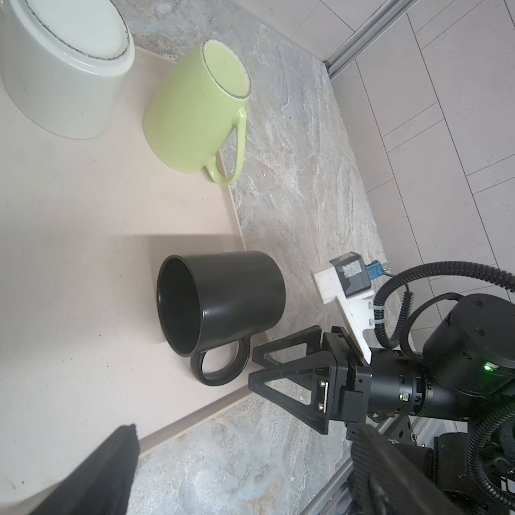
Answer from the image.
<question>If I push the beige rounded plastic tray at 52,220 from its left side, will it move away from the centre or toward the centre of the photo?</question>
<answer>Toward the centre</answer>
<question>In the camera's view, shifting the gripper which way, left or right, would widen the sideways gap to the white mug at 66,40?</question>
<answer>Right</answer>
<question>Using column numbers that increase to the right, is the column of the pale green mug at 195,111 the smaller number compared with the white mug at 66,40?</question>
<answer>No</answer>
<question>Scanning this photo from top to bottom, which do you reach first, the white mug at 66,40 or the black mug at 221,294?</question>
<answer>The white mug</answer>
